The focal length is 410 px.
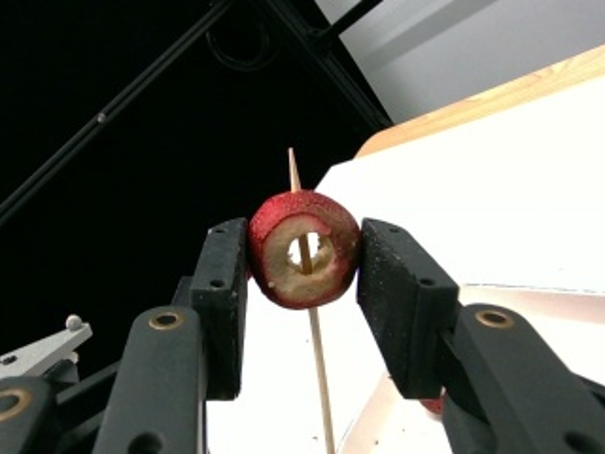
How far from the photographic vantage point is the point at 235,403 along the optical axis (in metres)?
0.388

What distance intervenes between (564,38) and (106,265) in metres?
1.631

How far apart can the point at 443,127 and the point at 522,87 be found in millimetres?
92

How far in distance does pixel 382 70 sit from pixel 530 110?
60.37 inches

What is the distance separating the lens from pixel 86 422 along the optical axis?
2.27 inches

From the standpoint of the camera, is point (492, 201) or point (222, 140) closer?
point (492, 201)

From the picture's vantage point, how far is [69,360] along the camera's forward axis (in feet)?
0.486

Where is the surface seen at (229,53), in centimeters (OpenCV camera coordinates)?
(-26.5, -62.8, 147.1)

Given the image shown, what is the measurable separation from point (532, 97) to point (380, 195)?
176mm

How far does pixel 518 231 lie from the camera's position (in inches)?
11.75

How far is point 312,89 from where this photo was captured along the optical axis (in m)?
1.669

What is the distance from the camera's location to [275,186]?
1.528 meters

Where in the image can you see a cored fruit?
(303,248)

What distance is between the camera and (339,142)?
172.6 centimetres

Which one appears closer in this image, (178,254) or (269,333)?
(269,333)

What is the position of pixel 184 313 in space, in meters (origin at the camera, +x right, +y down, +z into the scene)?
(-0.021, 0.015, 0.070)

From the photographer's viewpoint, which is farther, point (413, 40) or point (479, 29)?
point (413, 40)

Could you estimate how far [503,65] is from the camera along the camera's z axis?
5.159 ft
